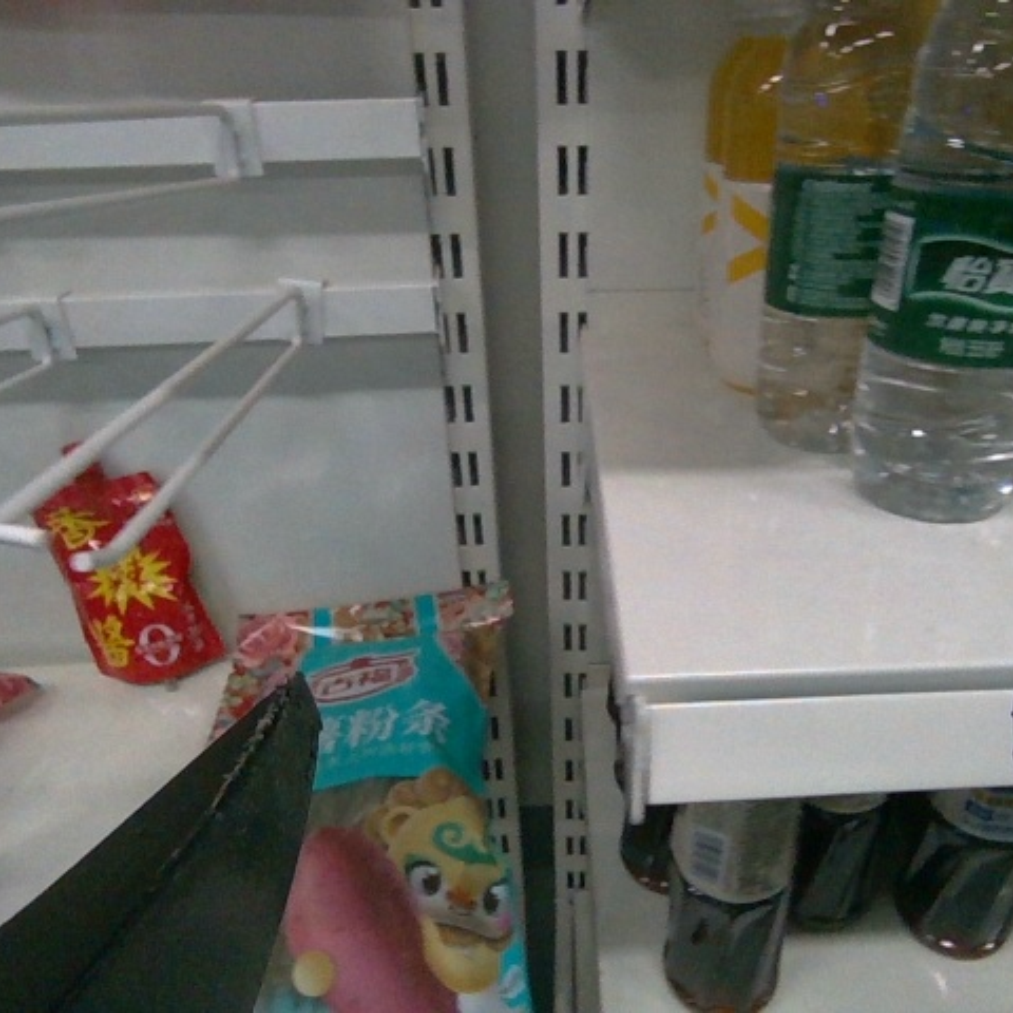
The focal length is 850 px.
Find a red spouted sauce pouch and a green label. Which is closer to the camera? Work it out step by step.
Red spouted sauce pouch: pixel (150, 632), depth ~ 59.6 cm
Green label: pixel (826, 212), depth ~ 32.4 cm
Comparison: 32.4 < 59.6
Answer: green label
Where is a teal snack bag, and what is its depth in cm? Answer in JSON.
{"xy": [399, 923], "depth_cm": 39.6}
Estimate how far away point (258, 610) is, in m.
0.63
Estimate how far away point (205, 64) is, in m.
0.45
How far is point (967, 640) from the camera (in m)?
0.26
